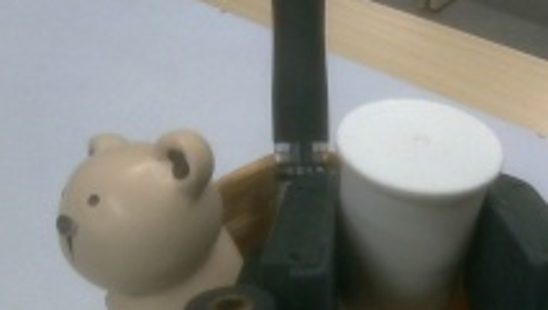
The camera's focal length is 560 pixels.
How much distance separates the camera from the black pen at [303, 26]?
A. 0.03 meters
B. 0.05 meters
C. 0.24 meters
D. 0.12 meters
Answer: D.
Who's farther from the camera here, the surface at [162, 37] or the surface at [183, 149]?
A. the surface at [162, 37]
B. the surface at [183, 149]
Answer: A.
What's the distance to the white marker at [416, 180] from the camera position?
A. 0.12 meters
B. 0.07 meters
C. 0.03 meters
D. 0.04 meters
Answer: B.
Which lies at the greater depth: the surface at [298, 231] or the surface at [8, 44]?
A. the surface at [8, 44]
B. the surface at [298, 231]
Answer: A.
